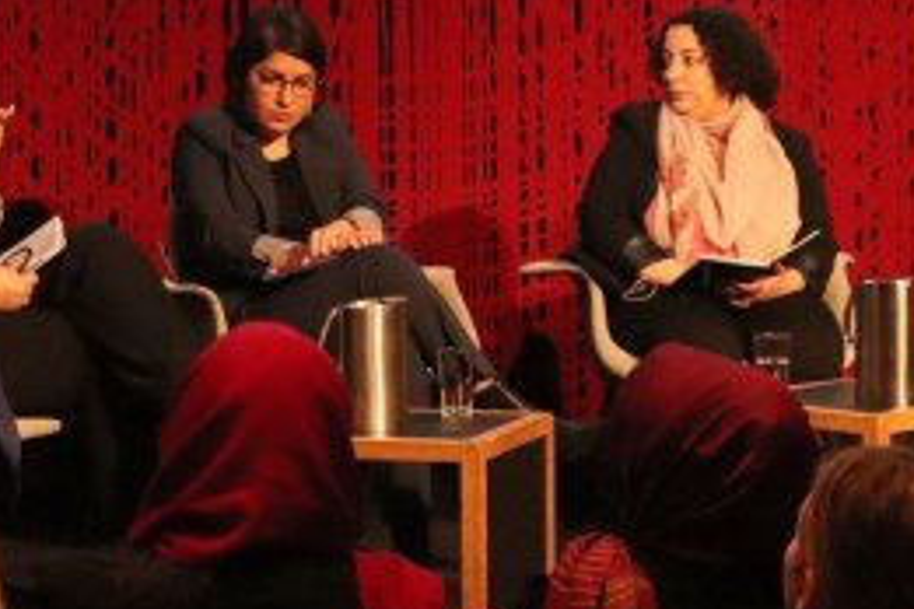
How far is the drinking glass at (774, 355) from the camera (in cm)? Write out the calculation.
Edges: (782, 330), (782, 381)
Actual span parallel to the image plane ≈ 8.5 cm
Span in the image = 381 - 330 = 51 px
Focal length ≈ 2540 px
Distance from the camera = focal length × actual span / span in the image = 2540 × 8.5 / 51 = 423.3 cm
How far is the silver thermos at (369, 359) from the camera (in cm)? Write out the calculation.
Edges: (362, 298), (373, 438)
Actual span parallel to the image plane ≈ 22.3 cm
Span in the image = √((373 - 362)² + (438 - 298)²) = 140 px
Distance from the camera = focal length × actual span / span in the image = 2540 × 22.3 / 140 = 404.6 cm
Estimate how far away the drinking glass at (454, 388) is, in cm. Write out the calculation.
Edges: (454, 347), (456, 422)
Actual span parallel to the image plane ≈ 12.3 cm
Span in the image = √((456 - 454)² + (422 - 347)²) = 75 px
Distance from the camera = focal length × actual span / span in the image = 2540 × 12.3 / 75 = 416.6 cm
